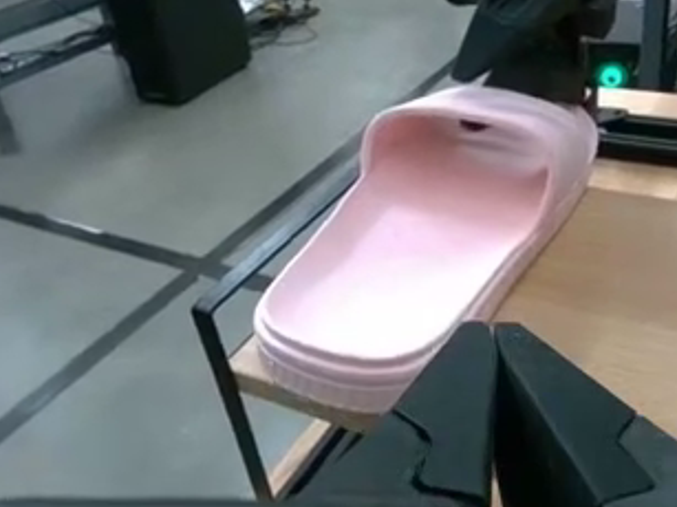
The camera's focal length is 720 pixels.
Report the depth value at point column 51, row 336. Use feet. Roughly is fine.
7 feet
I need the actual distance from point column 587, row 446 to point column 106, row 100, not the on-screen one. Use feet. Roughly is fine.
13 feet
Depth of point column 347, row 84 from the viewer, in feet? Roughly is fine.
12 feet
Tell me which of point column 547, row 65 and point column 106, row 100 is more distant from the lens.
point column 106, row 100
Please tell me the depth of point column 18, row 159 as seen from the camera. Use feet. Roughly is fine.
11 feet
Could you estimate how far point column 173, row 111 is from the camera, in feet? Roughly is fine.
12 feet
